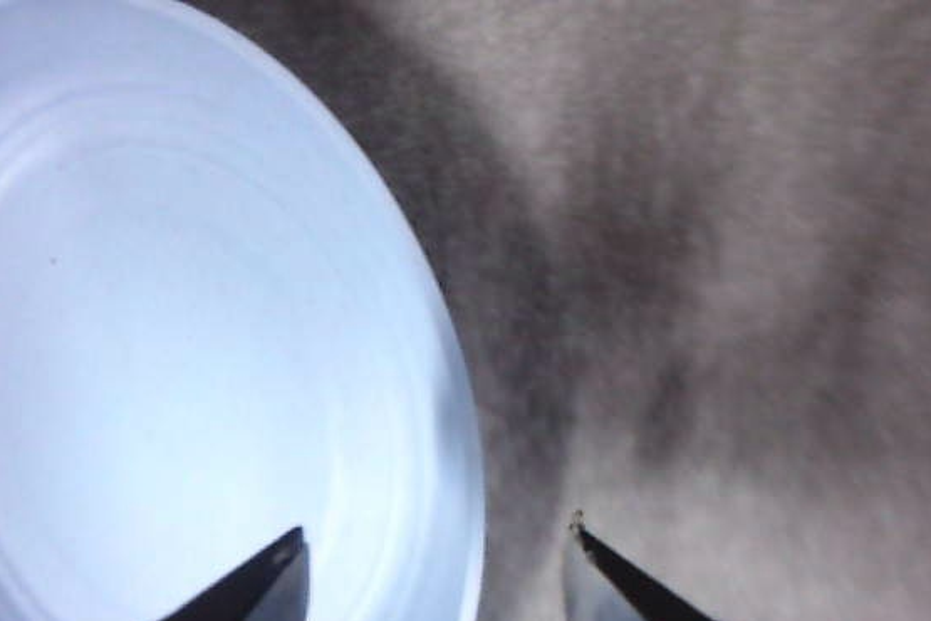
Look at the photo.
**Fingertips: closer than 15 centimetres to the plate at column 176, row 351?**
Yes

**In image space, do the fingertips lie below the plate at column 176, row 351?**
Yes

